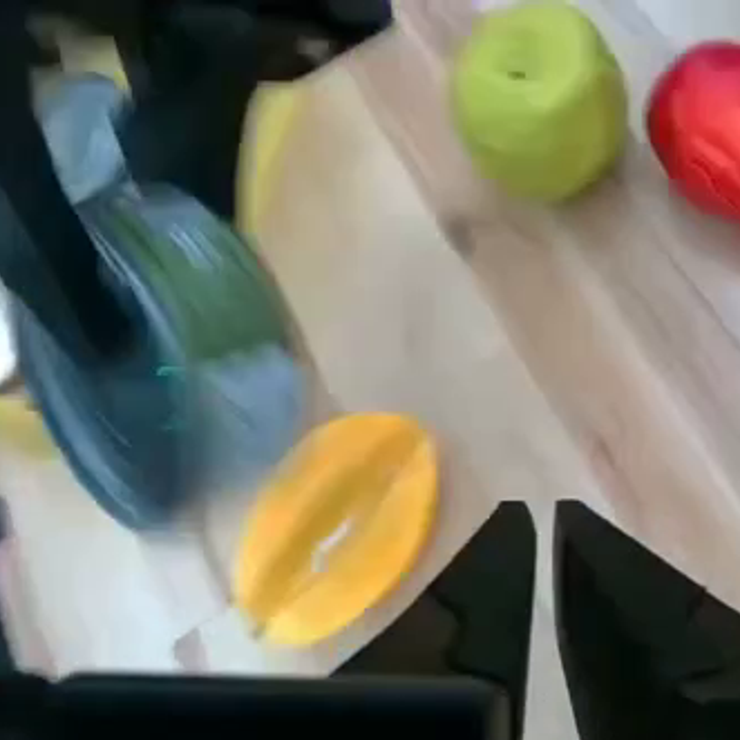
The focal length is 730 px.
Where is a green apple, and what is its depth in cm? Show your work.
Position in the image: (539, 81)
Endpoints: (464, 137), (616, 61)
Span in pixels = √((616 - 464)² + (137 - 61)²) = 170 px
Actual span ≈ 6.4 cm
Distance from the camera = focal length × actual span / span in pixels = 730 × 6.4 / 170 = 27.5 cm
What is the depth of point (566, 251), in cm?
32.4
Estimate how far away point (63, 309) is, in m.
0.161
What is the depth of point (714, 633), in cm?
6.5
